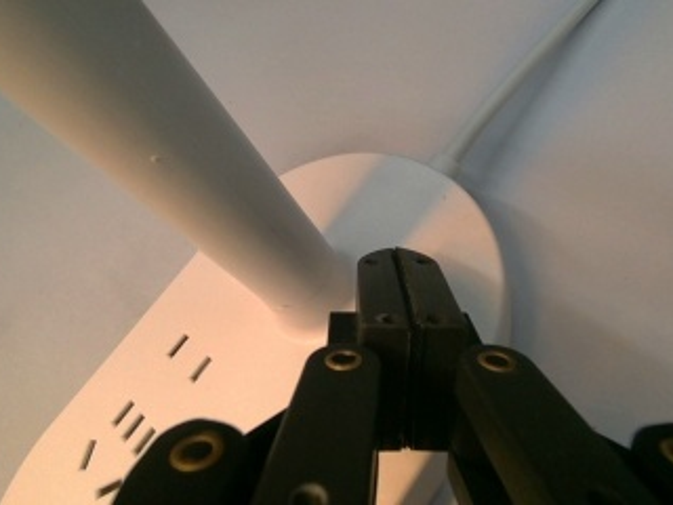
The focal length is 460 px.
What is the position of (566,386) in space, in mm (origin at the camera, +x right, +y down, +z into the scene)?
(63, 36, 122)

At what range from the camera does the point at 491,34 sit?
19.3cm

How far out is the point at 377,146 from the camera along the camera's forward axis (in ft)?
0.617

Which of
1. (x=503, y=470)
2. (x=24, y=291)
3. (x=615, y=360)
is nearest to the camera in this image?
(x=503, y=470)

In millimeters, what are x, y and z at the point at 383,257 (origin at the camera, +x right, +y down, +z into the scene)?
(11, 1, 101)

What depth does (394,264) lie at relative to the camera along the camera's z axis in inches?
3.88

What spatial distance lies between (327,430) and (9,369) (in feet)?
0.716

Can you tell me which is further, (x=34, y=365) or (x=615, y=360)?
(x=34, y=365)

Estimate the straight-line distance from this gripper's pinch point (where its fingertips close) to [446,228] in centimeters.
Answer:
2.7

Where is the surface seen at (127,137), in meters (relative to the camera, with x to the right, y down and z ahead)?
(-0.029, -0.016, 0.065)

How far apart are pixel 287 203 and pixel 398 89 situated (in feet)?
0.415

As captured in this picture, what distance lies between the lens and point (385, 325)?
0.073 m

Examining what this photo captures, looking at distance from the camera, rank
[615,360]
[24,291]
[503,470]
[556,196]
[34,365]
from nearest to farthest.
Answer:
[503,470] < [615,360] < [556,196] < [34,365] < [24,291]

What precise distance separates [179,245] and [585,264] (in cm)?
16.2

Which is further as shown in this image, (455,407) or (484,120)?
(484,120)

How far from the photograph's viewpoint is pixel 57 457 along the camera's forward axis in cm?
13.6

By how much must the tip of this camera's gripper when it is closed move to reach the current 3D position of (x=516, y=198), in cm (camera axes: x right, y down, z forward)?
(5.0, -2.7, 4.1)

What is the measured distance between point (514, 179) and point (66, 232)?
0.735 feet

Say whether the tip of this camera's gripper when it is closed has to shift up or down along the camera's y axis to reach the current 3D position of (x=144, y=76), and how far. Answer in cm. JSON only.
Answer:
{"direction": "up", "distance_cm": 3.2}

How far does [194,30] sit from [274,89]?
0.106 metres

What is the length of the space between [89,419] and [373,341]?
11.0 centimetres

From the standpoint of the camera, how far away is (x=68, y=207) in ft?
0.839

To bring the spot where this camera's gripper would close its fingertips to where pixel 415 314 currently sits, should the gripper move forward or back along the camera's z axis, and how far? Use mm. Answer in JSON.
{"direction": "back", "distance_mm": 36}

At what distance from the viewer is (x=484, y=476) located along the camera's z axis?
0.063m

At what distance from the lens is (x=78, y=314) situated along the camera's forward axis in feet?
0.689

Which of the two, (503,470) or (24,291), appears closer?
(503,470)

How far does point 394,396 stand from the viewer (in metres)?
0.074
